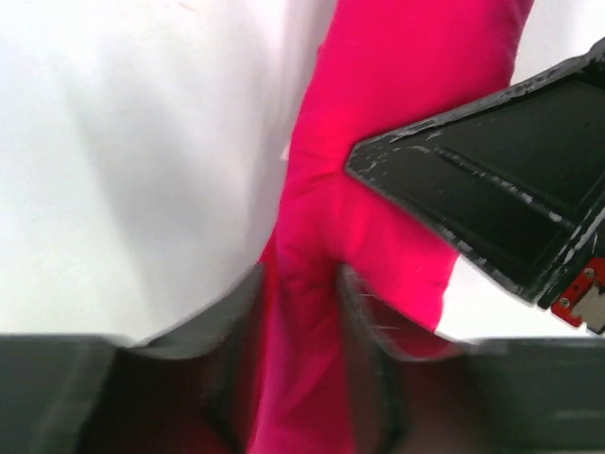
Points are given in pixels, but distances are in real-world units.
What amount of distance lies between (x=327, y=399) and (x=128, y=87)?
14.7cm

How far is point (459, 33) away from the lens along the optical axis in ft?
0.45

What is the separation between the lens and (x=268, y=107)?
163mm

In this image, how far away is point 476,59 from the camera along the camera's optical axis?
13.7 cm

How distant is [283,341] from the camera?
0.14 metres

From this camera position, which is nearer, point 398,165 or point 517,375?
point 517,375

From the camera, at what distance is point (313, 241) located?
145 mm

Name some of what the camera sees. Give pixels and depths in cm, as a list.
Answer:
- shirt (369, 85): 14.2 cm

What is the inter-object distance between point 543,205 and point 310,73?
0.362 ft

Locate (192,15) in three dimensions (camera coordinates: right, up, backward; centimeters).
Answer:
(-4.6, 8.8, -15.0)

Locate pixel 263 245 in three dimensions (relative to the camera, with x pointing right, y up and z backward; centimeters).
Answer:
(-2.0, -0.7, -17.2)

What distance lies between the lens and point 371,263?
5.84 inches

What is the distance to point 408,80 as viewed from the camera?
0.461 feet

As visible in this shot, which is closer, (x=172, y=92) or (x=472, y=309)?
(x=172, y=92)

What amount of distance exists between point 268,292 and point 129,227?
0.217 feet

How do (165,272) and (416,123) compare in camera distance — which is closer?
(416,123)

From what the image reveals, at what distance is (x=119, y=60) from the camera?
5.75 inches

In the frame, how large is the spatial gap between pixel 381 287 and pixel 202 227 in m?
0.08
